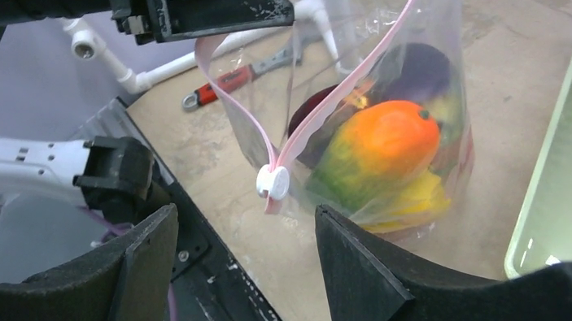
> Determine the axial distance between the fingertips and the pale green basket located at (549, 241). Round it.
Roughly 8 centimeters.
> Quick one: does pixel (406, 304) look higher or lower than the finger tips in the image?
Lower.
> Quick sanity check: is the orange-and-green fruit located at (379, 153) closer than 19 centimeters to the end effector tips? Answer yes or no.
Yes.
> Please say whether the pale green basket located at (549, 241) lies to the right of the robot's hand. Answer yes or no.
Yes.
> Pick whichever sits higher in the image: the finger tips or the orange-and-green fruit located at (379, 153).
The orange-and-green fruit located at (379, 153).
